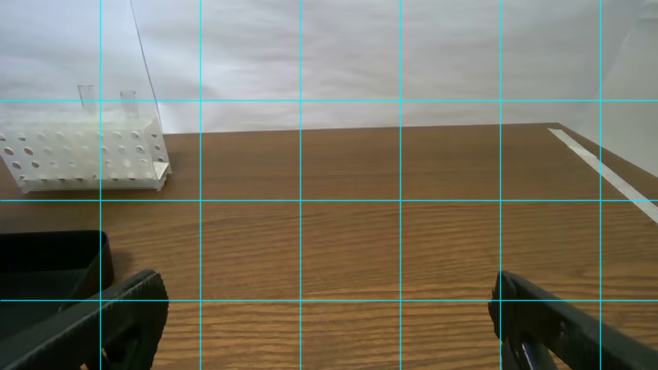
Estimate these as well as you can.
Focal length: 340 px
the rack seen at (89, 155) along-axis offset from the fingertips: 28.3 cm.
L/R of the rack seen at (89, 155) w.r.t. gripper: Left.
